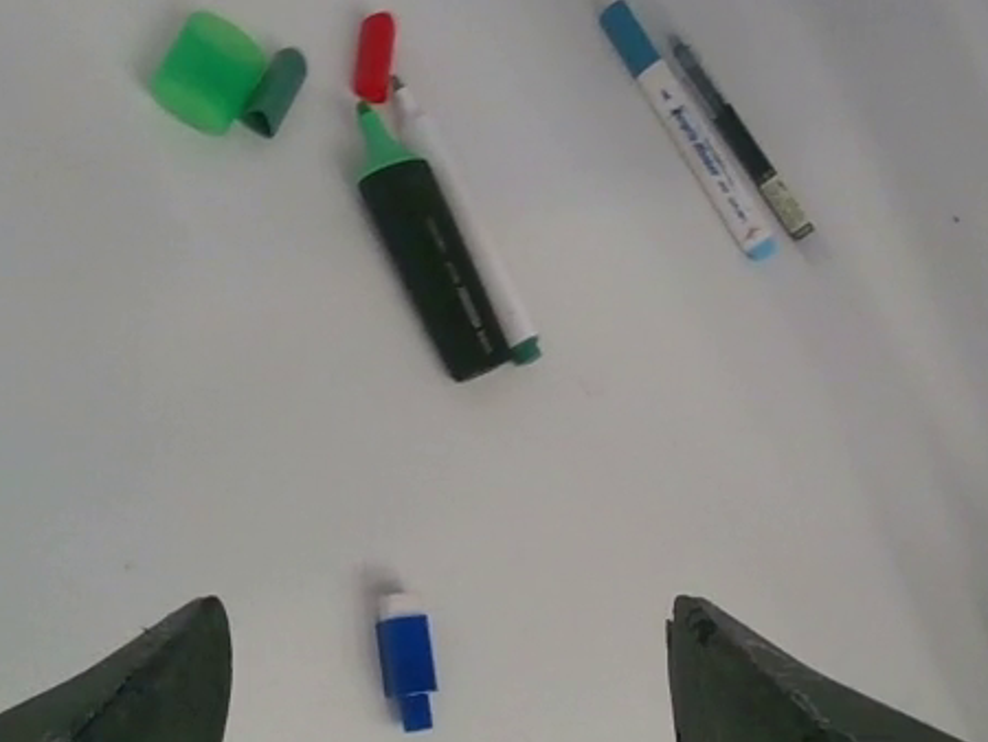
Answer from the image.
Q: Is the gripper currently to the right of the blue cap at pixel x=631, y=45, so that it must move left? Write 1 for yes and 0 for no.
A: 0
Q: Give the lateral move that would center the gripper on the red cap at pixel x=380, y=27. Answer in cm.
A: 2.5 cm to the left
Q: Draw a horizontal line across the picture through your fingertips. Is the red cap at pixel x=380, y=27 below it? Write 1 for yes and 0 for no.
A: 0
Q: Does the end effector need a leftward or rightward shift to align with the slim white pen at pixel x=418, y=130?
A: Left
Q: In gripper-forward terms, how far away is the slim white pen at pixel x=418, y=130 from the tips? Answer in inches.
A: 9.0 in
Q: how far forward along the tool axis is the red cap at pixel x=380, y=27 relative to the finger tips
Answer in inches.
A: 10.1 in
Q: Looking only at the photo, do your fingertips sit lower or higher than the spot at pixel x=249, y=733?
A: Higher
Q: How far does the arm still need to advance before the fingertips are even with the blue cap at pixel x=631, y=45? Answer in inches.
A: 12.3 in
